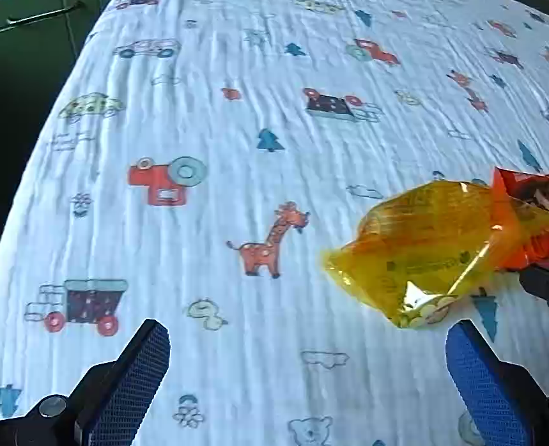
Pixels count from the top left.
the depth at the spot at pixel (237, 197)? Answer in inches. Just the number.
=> 8.7
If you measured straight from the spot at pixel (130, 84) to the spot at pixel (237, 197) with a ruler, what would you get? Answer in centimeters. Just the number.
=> 12.3
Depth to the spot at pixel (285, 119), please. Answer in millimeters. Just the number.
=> 254
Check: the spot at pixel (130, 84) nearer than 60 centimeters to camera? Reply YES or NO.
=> YES
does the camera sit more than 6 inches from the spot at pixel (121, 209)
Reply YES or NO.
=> YES
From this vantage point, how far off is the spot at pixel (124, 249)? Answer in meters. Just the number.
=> 0.197
